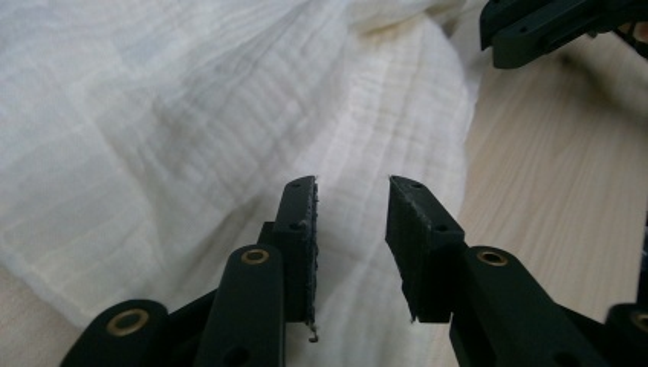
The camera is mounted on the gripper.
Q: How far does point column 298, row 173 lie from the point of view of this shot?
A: 13.6cm.
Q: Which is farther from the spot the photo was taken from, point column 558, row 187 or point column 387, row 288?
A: Point column 558, row 187.
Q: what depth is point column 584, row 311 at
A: 15.2cm.
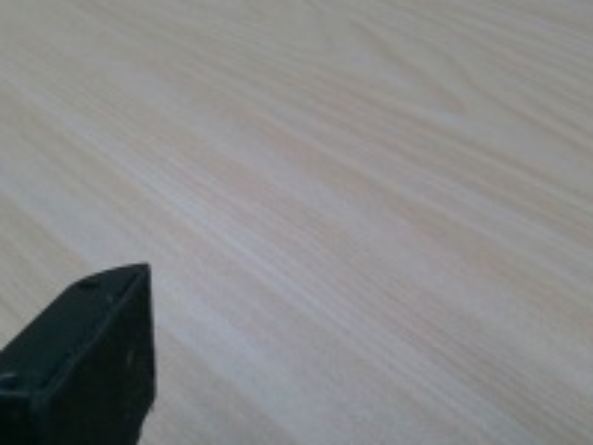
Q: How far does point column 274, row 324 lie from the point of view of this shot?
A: 16.8cm.
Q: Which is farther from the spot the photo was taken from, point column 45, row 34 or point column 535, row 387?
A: Point column 45, row 34.
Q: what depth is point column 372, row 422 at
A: 14.9cm.
